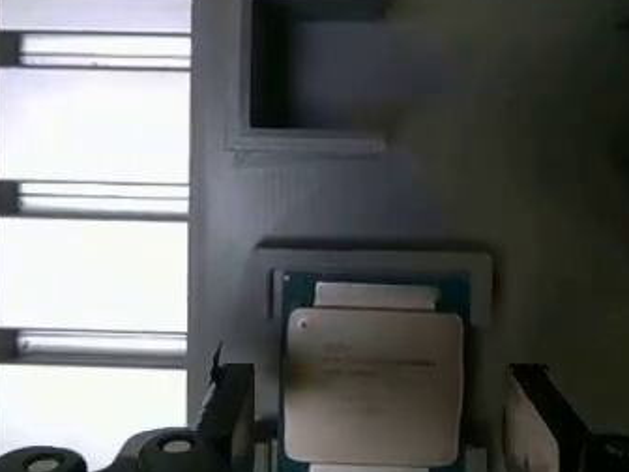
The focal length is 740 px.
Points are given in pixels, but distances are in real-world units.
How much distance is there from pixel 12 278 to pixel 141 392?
0.046m

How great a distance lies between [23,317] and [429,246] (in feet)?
0.360

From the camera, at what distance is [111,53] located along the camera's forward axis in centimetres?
19.3

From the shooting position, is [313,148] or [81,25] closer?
[313,148]

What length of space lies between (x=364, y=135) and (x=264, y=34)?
0.036 m

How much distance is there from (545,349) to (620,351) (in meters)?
0.019

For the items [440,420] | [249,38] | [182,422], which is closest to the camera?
[249,38]

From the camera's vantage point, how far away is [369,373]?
17.9cm

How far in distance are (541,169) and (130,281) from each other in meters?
0.111

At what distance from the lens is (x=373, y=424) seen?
0.180 m

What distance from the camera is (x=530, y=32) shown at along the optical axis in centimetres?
18.2

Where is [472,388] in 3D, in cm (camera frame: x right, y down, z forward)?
(4.0, 3.9, 19.3)

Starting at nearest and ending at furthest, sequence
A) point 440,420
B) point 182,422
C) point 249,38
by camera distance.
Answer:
point 249,38 < point 440,420 < point 182,422

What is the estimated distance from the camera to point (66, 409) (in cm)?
20.5

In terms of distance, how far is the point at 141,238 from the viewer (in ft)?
0.649

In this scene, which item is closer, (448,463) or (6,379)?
(448,463)

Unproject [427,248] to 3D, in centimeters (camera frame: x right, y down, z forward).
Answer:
(2.9, 0.3, 18.9)

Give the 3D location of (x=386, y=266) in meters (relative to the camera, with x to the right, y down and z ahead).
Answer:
(0.017, 0.007, 0.179)

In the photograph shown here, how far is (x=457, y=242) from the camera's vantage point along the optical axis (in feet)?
0.620

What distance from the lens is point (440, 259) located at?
179mm

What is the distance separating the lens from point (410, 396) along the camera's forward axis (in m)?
0.179

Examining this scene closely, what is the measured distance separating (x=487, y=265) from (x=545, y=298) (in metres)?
0.023
